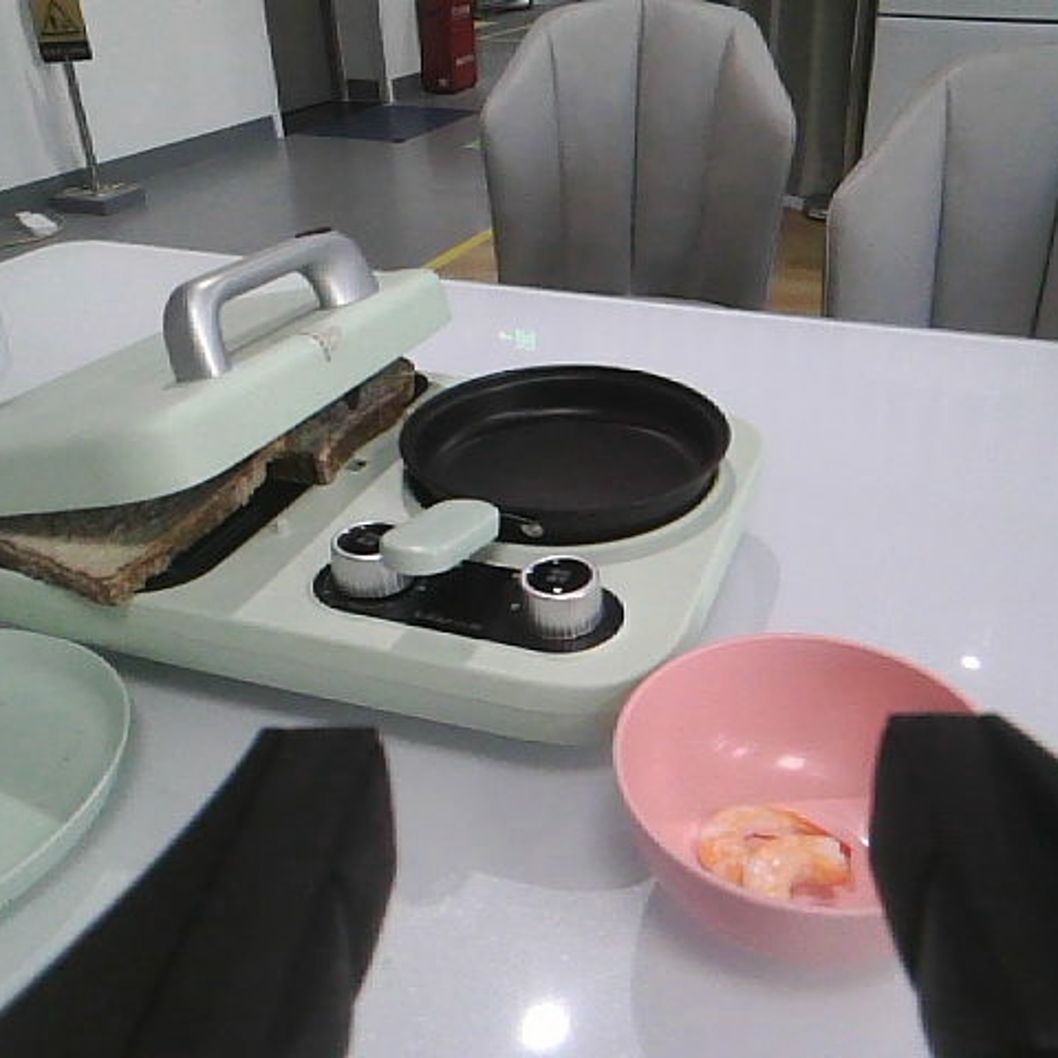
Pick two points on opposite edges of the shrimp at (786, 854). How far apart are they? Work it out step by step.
Actual span ≈ 5.4 cm
Opposite edges: (700, 837), (847, 866)
Apparent span = √((847 - 700)² + (866 - 837)²) = 150 px
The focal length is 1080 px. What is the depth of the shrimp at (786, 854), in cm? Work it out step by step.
Depth = focal length · actual span / apparent span = 1080 · 5.4 / 150 = 38.9 cm
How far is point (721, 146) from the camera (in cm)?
166.0
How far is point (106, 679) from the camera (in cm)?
45.7
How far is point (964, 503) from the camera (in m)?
0.624
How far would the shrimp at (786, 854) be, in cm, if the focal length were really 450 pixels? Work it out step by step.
Depth = focal length · actual span / apparent span = 450 · 5.4 / 150 = 16.2 cm
